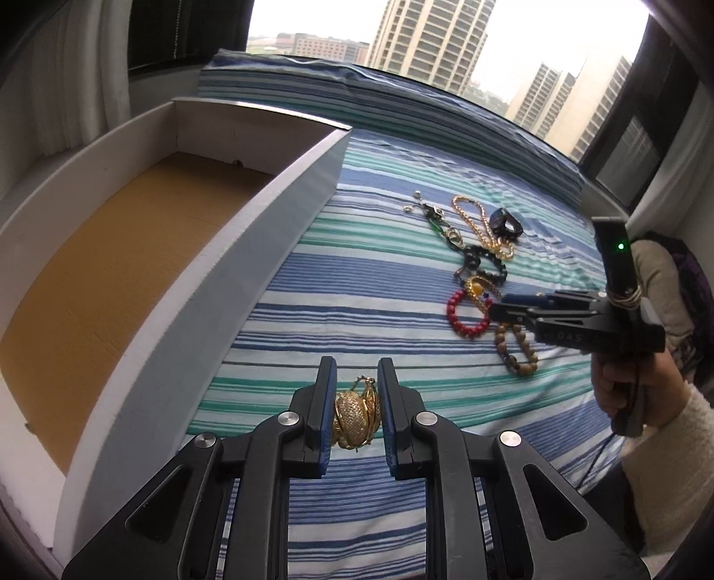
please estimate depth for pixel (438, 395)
23.2 centimeters.
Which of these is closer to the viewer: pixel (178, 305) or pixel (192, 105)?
Pixel (178, 305).
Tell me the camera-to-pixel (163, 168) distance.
32.4 centimeters.
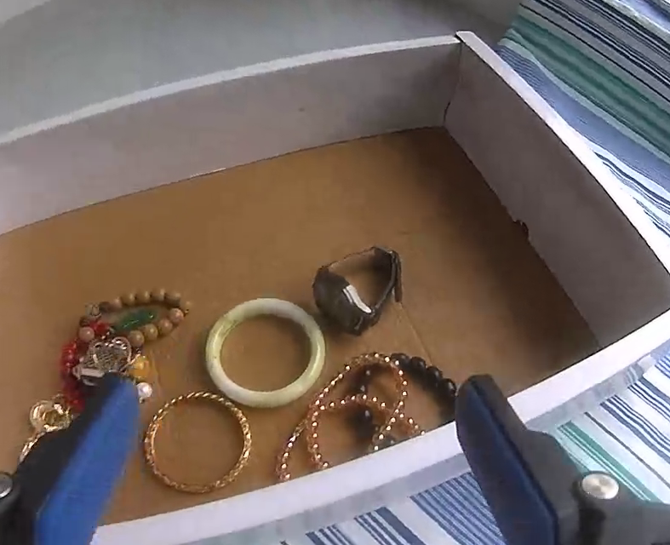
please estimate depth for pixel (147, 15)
64.5 centimeters.
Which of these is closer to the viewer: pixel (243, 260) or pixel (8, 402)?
Pixel (8, 402).
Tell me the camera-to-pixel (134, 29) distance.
62.2 centimeters.
